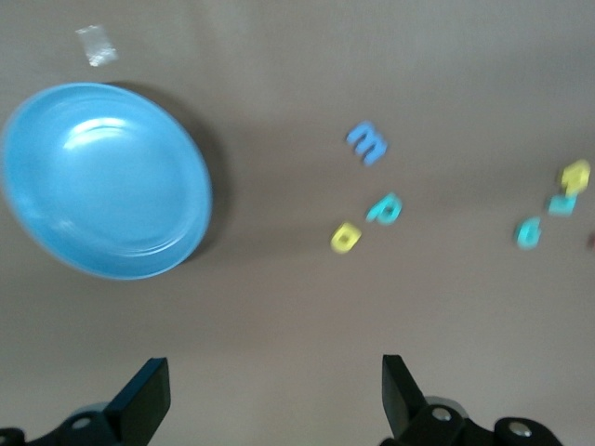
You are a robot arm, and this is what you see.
how far between the spot at pixel 244,309 and the spot at pixel 335,27
(in cm) Return JSON. -> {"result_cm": 31.3}
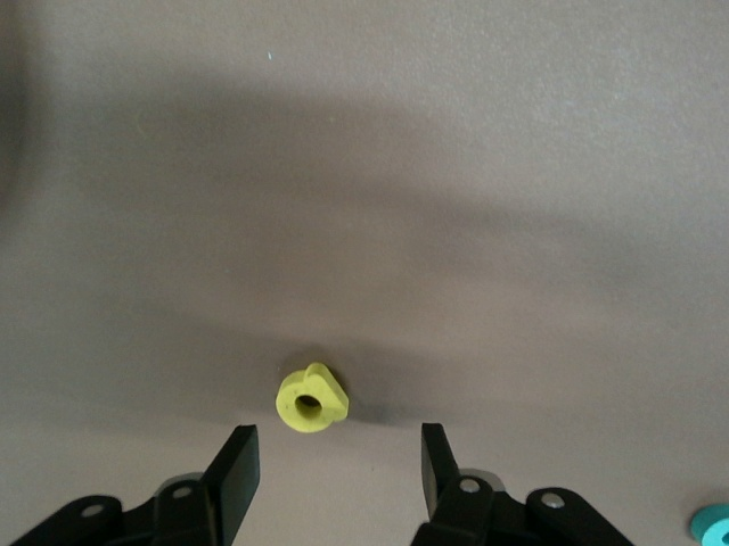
how far between the spot at pixel 35,341 and the spot at pixel 697,412
(in cm) Return JSON. -> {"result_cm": 26.6}
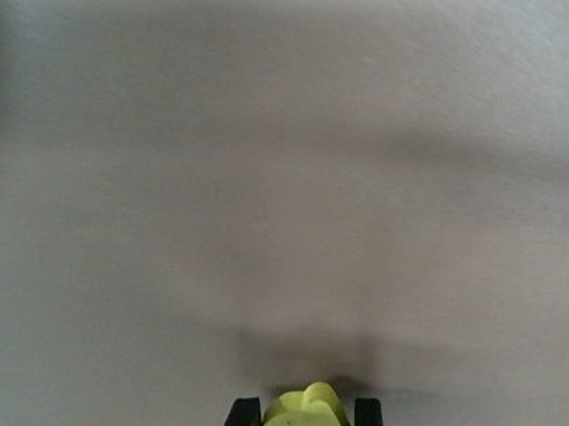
how far between the spot at pixel 161,57 and the spot at pixel 58,409
(in cm) Return JSON. -> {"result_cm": 11.5}
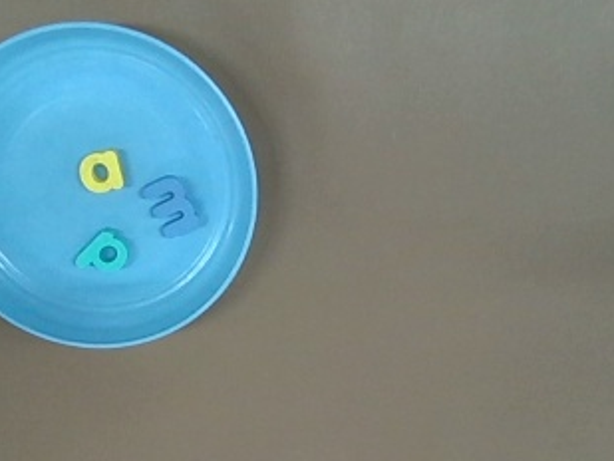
how far between the spot at pixel 124,352 and the spot at pixel 529,30
(in cm) Return JSON. -> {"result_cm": 32.3}
